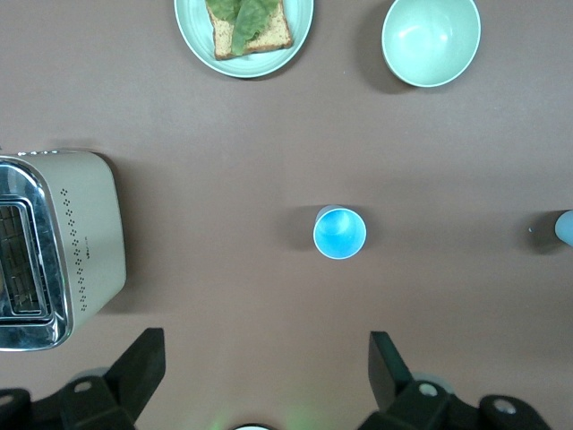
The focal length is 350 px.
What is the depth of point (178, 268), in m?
0.609
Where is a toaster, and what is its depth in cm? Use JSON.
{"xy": [63, 253], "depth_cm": 42.6}
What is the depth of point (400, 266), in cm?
60.7
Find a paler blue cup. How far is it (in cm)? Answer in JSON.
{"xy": [338, 235], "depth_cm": 56.9}
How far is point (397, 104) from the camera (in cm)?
54.6
